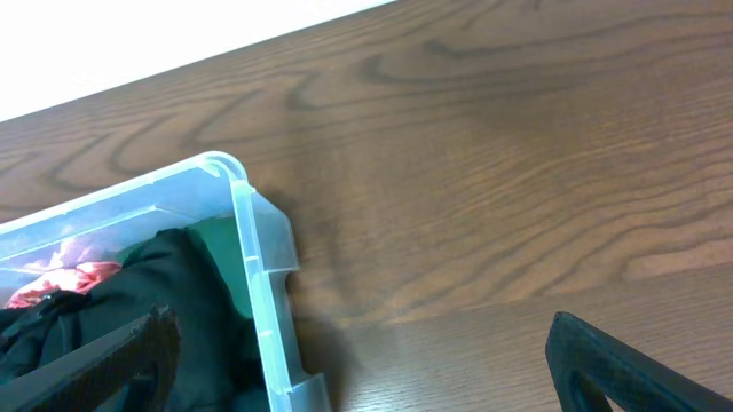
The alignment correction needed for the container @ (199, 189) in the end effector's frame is 143 mm left and 50 mm down.
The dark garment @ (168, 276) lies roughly 293 mm from the fingertips.
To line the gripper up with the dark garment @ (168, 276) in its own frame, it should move 175 mm left and 124 mm down.
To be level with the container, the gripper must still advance 225 mm.
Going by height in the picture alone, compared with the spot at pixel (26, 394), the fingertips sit higher.
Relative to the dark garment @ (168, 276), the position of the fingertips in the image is lower.
